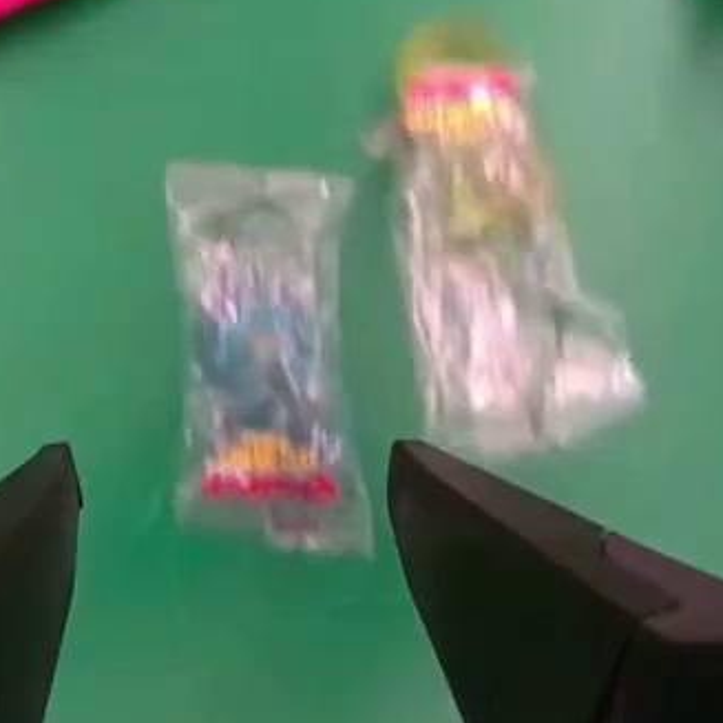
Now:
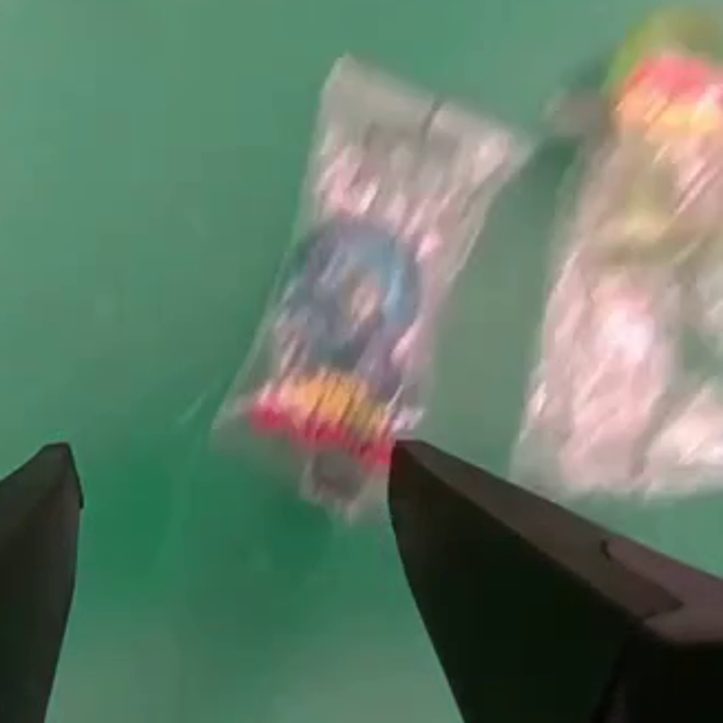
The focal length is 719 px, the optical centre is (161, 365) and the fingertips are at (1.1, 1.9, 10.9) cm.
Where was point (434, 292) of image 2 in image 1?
[320, 330]
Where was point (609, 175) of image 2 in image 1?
[423, 182]
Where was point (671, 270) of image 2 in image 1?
[504, 247]
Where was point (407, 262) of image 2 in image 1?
[289, 310]
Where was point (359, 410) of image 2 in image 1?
[287, 458]
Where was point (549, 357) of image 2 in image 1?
[430, 353]
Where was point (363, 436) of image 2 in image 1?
[301, 479]
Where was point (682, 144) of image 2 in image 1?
[473, 138]
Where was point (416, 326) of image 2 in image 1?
[315, 365]
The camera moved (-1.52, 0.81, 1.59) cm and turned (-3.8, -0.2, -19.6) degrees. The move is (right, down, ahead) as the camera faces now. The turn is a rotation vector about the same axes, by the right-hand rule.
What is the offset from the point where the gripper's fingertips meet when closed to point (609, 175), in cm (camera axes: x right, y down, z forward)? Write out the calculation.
In image 1: (423, 182)
Lens distortion: small
Without the rotation = (423, 182) rotated by (3.8, 0.2, 19.6) degrees = (485, 232)
Shift in x = 485 - 609 = -124 px
Pixels from centre = 485 - 161 = 324 px
Depth = (focal length * move right - pixels from centre * move ahead) / shift = (719 * (-1.52) - 324 * 1.59) / (-124) = (-1092.88 - 515.16) / (-124) = -1608.04 / (-124) = 13.0 cm
Right of the camera = (x - centre x) * depth / focal length = (609 - 161) * 13.0 / 719 = 8.1 cm
Down from the camera = (y - centre y) * depth / focal length = (175 - 365) * 13.0 / 719 = -3.4 cm
From the fingertips = (right, down, depth) - fingertips = (8.1, -3.4, 13.0) - (1.1, 1.9, 10.9) = (7.0, -5.3, 2.1) cm
Would closing now pinch that exact spot? no
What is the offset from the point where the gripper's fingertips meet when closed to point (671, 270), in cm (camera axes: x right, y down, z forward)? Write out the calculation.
In image 1: (504, 247)
Lens distortion: small
Without the rotation = (504, 247) rotated by (3.8, 0.2, 19.6) degrees = (538, 322)
Shift in x = 538 - 671 = -133 px
Pixels from centre = 538 - 161 = 377 px
Depth = (focal length * move right - pixels from centre * move ahead) / shift = (719 * (-1.52) - 377 * 1.59) / (-133) = (-1092.88 - 599.43) / (-133) = -1692.31 / (-133) = 12.7 cm
Right of the camera = (x - centre x) * depth / focal length = (671 - 161) * 12.7 / 719 = 9.0 cm
Down from the camera = (y - centre y) * depth / focal length = (270 - 365) * 12.7 / 719 = -1.7 cm
From the fingertips = (right, down, depth) - fingertips = (9.0, -1.7, 12.7) - (1.1, 1.9, 10.9) = (7.9, -3.6, 1.8) cm
Would closing now pinch that exact spot? no
